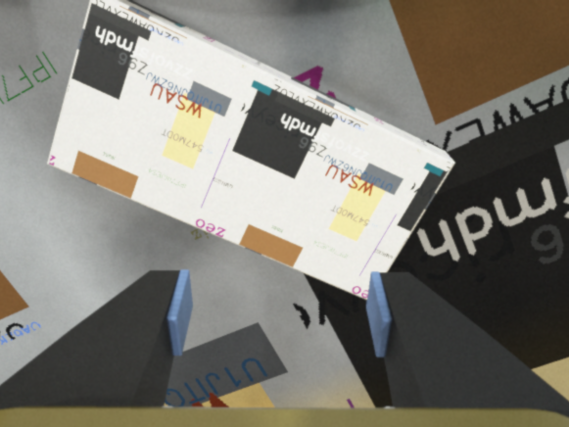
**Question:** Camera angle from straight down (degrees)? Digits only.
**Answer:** 22

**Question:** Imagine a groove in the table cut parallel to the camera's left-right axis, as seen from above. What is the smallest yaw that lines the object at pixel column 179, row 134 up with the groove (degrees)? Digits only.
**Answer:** 24

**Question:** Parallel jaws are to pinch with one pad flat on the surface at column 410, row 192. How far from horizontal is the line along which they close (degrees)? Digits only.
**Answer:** 90

